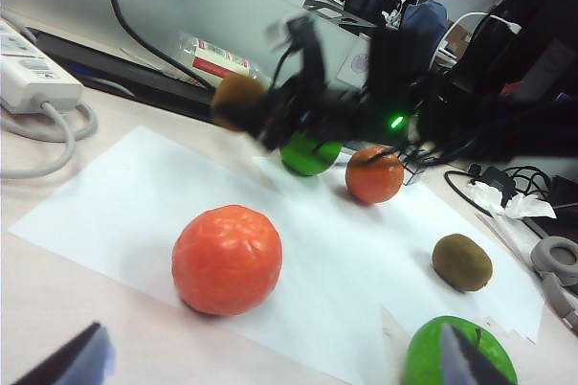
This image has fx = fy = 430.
What is the forward (approach-axis) distance from the jaw tips to the power strip at (x=29, y=79)? Measure in m. No need to be exact. 0.28 metres
To line the hand up with the apple at (x=427, y=353), how far left or right, and how far up or down? Measure in m. No need to be exact. Right by 0.09 metres; down by 0.20 metres
Tell me the distance from the viewpoint to the apple at (x=427, y=353). Measure in m. No need to be exact. 0.32 metres
Looking at the image, is the power strip at (x=29, y=79) situated on the gripper's left or right? Left
